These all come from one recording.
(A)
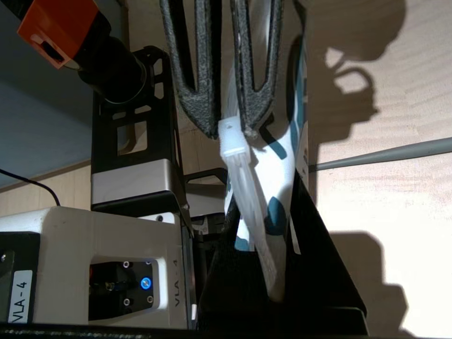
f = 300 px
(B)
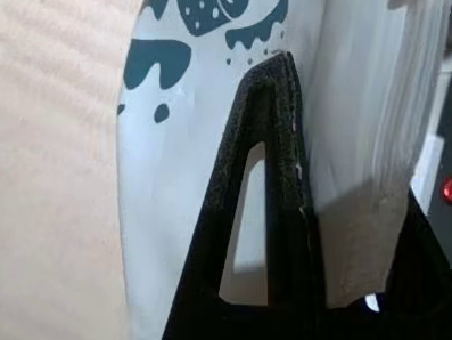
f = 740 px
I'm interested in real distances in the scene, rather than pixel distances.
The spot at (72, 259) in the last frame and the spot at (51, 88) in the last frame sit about 5.4 cm from each other.
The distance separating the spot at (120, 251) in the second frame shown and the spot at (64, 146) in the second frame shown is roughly 3.7 cm.
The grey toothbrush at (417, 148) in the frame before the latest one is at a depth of 22.5 cm.
